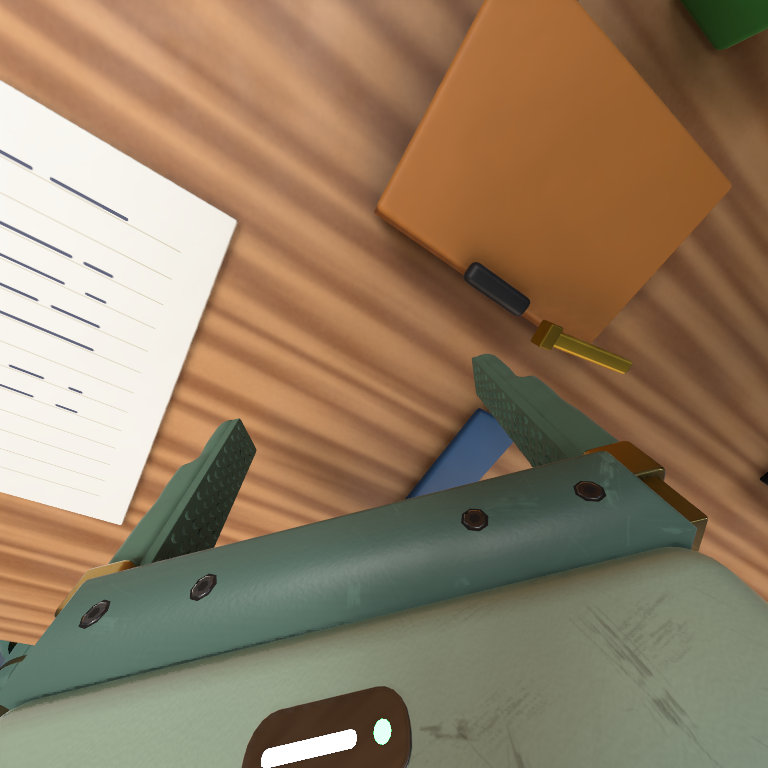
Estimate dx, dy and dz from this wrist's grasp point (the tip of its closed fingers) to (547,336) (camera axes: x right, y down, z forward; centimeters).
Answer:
(8.7, -3.2, -0.5)

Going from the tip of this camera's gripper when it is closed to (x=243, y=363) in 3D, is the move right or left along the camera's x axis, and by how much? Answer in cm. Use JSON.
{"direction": "left", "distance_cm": 7.6}

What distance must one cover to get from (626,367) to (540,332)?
2.00 inches

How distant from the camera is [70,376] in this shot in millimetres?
187

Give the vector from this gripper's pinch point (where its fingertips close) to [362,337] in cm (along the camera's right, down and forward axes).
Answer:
(-0.2, -3.9, 4.5)

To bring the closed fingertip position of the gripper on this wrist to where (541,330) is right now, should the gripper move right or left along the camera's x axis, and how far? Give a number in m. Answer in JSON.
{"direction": "right", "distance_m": 0.086}

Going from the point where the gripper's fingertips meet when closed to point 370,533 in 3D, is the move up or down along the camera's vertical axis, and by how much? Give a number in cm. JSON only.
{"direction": "down", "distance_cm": 1.8}

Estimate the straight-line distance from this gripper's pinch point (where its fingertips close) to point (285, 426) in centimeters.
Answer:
9.0

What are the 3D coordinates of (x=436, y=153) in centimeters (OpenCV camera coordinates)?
(2.1, -9.2, 12.6)

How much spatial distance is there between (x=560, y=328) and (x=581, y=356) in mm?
21

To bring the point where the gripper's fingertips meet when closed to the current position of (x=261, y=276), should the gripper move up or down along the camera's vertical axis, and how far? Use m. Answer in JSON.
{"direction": "up", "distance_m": 0.070}

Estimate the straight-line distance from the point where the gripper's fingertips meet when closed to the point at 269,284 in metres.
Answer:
0.089

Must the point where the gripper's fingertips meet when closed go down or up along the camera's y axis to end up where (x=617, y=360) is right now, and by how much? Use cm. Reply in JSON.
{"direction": "up", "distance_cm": 2.2}

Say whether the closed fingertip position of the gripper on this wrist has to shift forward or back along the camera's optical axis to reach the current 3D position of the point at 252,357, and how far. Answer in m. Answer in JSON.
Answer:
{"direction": "forward", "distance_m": 0.044}

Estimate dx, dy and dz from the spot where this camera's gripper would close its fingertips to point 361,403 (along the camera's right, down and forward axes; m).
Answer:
(-0.004, 0.003, 0.065)

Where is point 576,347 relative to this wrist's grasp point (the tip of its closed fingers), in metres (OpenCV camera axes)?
(0.103, -0.028, 0.000)

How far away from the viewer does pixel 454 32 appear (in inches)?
5.54

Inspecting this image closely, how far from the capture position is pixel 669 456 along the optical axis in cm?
26.5

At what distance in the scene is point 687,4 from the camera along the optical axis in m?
0.140
